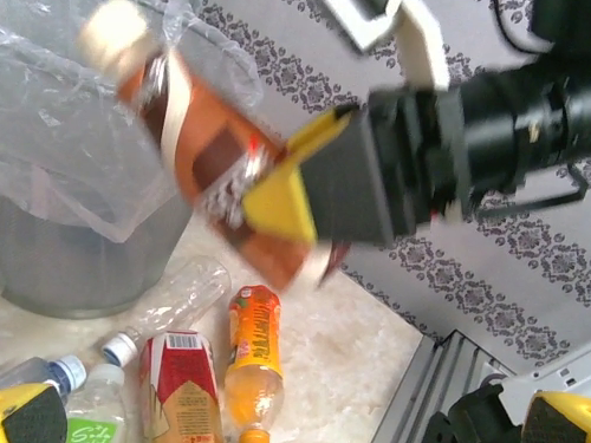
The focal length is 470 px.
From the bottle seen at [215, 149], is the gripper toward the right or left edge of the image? Right
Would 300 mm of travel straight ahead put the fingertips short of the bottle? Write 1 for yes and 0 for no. 0
